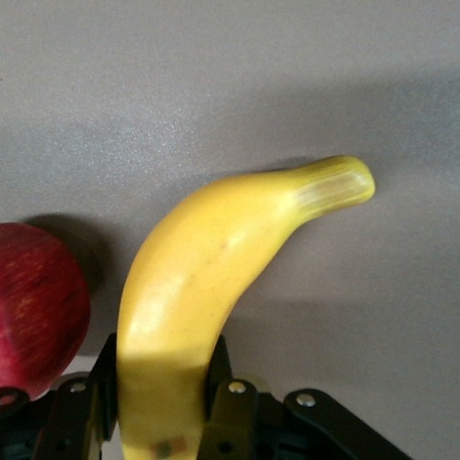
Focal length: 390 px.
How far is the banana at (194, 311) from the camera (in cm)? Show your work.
Real size: about 10.2 cm
Opposite edges: (120, 423), (291, 169)
Size in pixels = sqrt((291 - 120)^2 + (423 - 169)^2) = 306 px
Distance = focal length * real size / size in pixels = 390 * 10.2 / 306 = 13.0 cm
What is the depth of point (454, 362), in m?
0.148
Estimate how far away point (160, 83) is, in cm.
15.2
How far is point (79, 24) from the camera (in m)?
0.154
